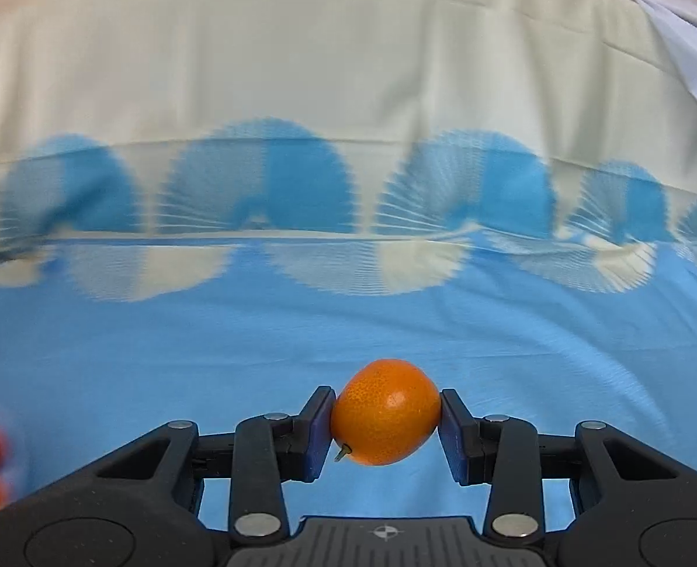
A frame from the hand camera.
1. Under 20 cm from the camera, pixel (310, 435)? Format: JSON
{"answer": true}
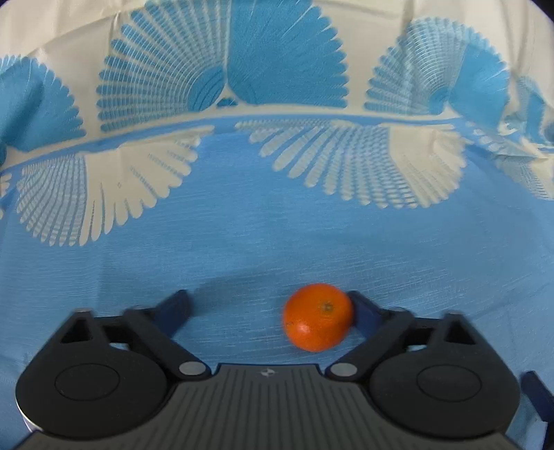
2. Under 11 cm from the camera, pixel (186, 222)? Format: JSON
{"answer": false}
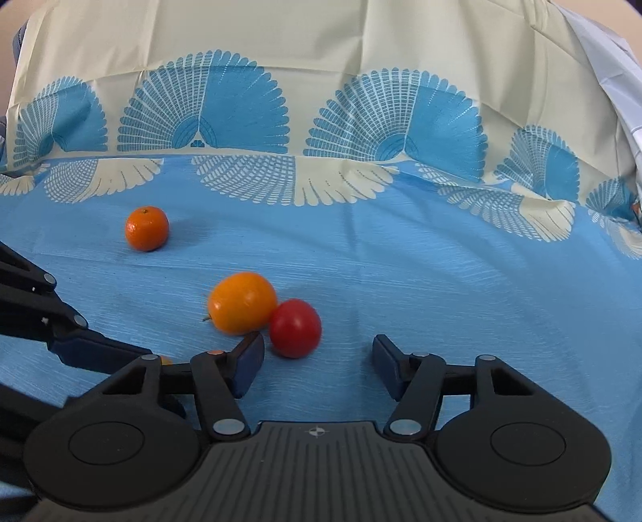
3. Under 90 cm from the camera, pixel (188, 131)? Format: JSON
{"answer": true}
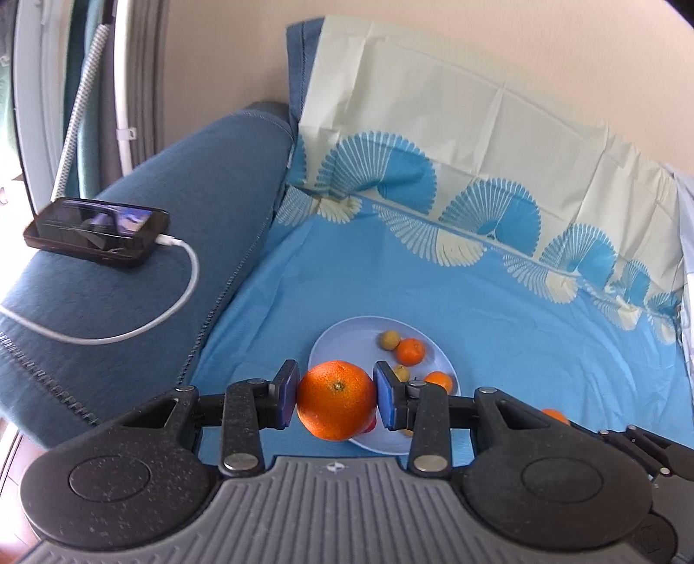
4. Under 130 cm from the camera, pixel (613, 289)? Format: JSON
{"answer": true}
